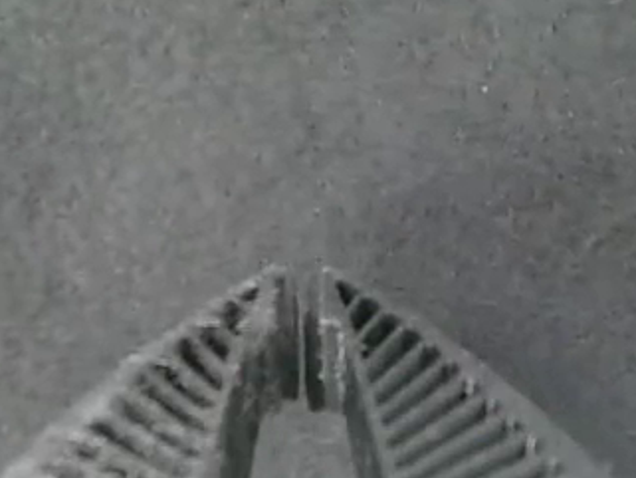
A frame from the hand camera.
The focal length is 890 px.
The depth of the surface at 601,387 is 0.15 metres.
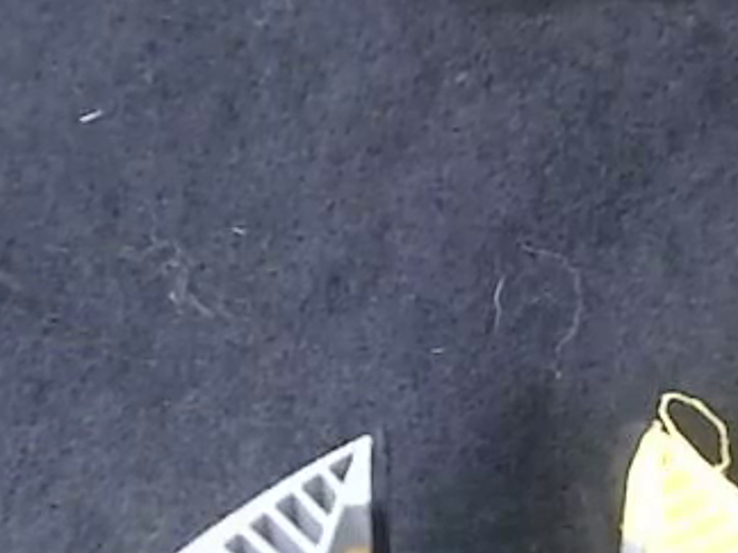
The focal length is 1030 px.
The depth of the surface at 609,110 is 0.15 metres.
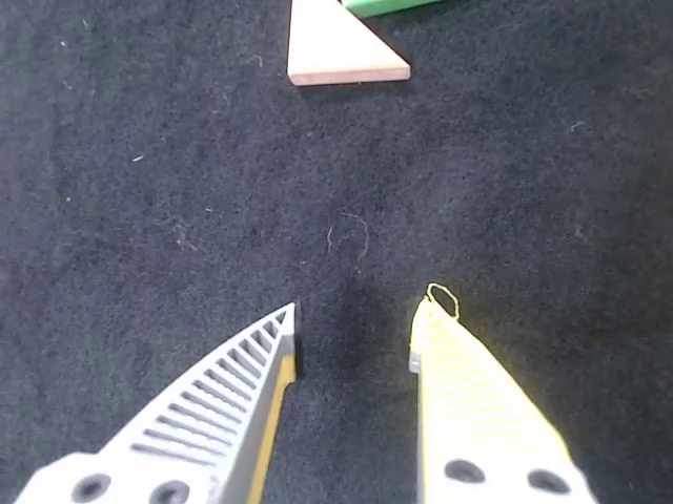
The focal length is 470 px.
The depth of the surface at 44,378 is 0.17 metres.
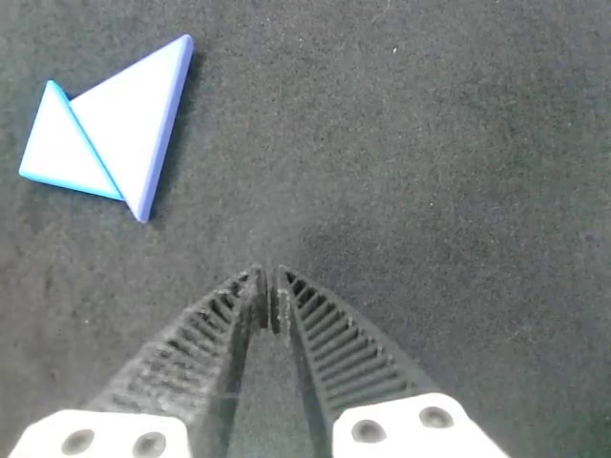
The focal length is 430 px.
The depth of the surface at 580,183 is 0.16 metres.
